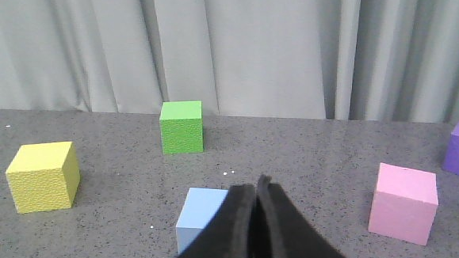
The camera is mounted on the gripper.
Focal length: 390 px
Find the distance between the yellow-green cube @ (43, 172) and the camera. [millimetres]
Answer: Estimated at 454 mm.
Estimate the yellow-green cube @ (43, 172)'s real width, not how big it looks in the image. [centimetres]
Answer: About 8.7 cm, judging by the image.
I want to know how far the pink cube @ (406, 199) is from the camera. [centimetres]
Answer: The camera is 41.7 cm from the pink cube @ (406, 199).
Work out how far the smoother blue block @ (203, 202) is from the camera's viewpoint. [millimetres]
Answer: The depth is 402 mm.
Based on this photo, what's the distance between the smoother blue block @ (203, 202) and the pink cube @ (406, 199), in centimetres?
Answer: 21.5 cm
